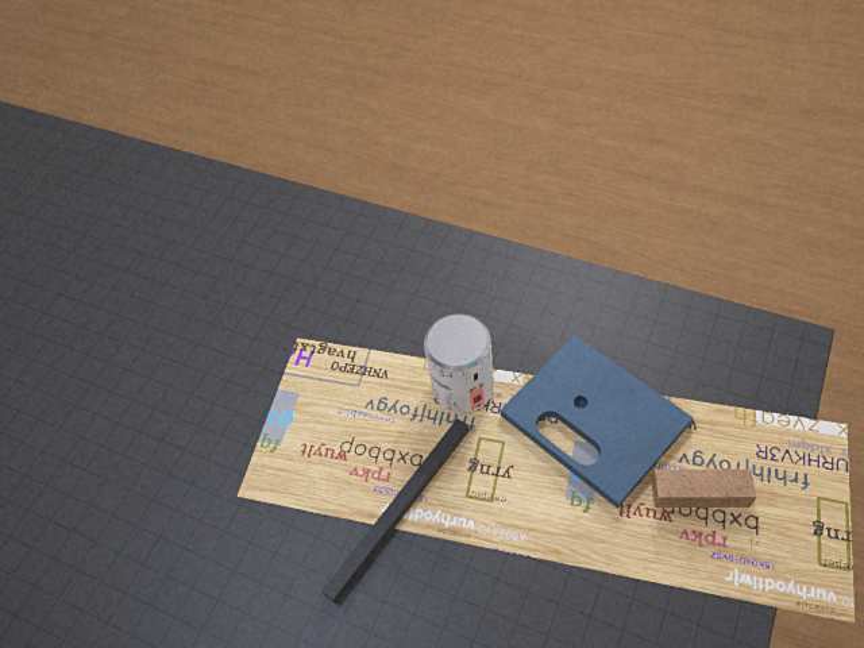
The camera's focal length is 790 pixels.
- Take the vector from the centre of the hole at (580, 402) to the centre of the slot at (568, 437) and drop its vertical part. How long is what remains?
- 0.048 m
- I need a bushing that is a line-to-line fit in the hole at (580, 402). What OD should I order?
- 0.017 m
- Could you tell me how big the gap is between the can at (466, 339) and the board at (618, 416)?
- 0.022 m
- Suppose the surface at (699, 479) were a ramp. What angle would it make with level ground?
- 0 degrees
